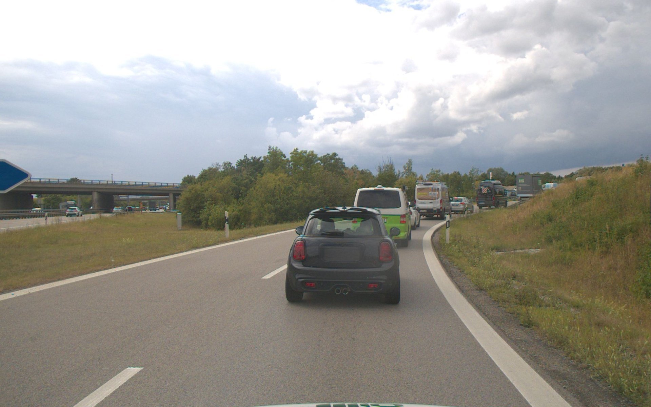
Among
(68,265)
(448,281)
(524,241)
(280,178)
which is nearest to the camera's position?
(448,281)

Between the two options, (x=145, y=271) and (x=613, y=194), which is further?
(x=613, y=194)

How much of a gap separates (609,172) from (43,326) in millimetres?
25055

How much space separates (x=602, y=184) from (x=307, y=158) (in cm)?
4253

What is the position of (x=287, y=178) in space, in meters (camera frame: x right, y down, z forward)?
(-4.27, -1.98, 53.38)

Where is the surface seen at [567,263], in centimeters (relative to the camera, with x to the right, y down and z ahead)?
(592, 151, 1373)

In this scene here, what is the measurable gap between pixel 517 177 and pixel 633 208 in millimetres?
60102

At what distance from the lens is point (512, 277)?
1106 cm

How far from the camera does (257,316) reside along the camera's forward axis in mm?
7313

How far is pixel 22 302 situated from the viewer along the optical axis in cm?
824

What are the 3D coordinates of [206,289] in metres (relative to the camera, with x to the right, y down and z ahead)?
(-2.17, 1.48, 9.55)

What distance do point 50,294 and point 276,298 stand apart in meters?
3.71

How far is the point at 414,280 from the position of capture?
10666mm

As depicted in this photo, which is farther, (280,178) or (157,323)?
(280,178)

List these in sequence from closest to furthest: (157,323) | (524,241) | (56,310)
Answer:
(157,323) → (56,310) → (524,241)

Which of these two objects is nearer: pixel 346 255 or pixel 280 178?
pixel 346 255

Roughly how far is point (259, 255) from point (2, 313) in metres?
8.47

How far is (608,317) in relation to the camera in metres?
7.30

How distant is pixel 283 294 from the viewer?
9020 mm

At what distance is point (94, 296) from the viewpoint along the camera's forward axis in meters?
8.75

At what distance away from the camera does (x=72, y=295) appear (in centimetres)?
871

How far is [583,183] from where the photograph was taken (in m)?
26.2

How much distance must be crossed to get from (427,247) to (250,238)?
7.56 m
